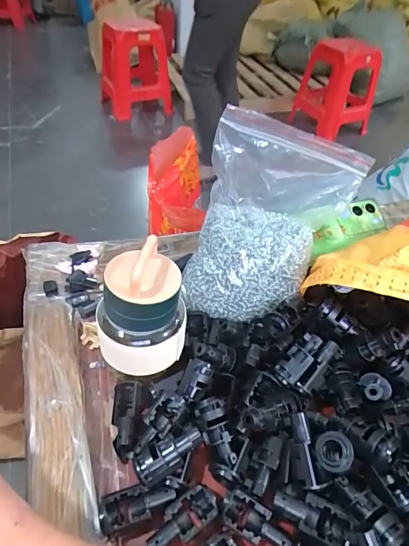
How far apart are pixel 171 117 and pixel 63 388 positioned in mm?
2487

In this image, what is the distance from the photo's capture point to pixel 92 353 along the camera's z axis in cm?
37.2

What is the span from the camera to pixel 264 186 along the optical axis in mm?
391

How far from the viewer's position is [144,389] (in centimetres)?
32.7

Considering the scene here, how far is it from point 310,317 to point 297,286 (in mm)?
36

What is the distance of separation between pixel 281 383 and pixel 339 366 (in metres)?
0.057

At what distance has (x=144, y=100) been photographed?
2.476 meters

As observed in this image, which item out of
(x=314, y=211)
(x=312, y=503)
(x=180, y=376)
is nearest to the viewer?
(x=312, y=503)

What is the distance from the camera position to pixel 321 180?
0.399 meters

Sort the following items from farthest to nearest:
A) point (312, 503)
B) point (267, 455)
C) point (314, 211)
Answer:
1. point (314, 211)
2. point (267, 455)
3. point (312, 503)

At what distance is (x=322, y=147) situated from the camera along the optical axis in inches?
14.67

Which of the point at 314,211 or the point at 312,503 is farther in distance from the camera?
the point at 314,211

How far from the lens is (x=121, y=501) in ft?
0.902

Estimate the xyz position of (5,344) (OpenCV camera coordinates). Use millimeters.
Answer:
(-316, 114, 598)

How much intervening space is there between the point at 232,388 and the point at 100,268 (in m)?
0.193

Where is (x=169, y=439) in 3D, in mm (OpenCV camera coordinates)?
(-26, 125, 284)

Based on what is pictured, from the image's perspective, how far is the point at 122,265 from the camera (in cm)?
30.5

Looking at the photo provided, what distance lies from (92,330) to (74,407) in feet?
0.272

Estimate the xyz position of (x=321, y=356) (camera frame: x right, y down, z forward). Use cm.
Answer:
(10.4, 7.4, 33.3)

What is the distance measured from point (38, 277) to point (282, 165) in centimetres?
28.7

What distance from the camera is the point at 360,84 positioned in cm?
238.8

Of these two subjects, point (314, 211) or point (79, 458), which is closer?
point (79, 458)
